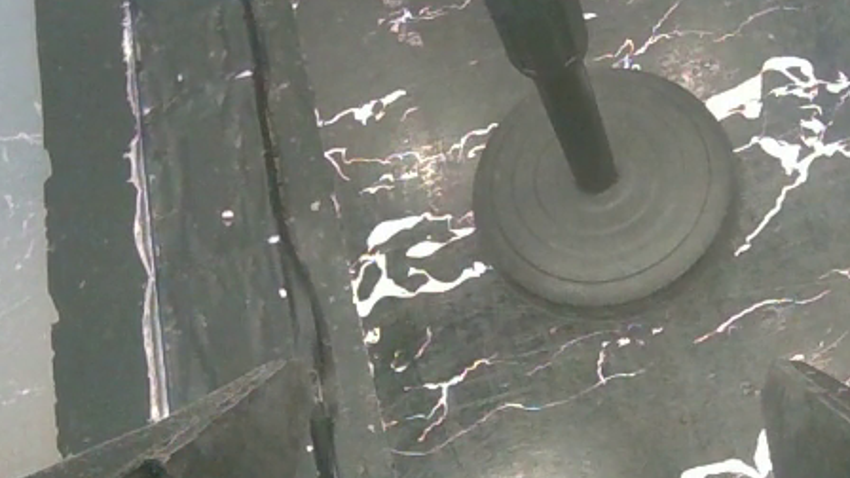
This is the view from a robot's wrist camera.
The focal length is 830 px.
Query: Which side edge, left or right, could the round-based mic stand @ (606,198) reach with the shorter sideways trip?
Result: Right
Query: From which side should air be blown at the round-based mic stand @ (606,198) to move it away from the photo's middle, left or right?
Result: Left
